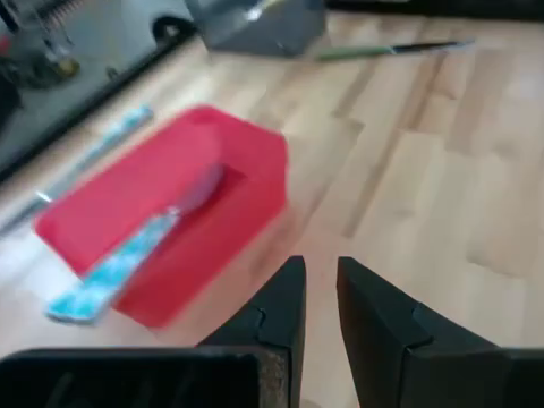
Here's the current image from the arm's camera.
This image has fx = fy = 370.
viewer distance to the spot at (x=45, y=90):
2.628 m
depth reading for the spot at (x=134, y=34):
3.023 m
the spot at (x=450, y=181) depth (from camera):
0.331 m
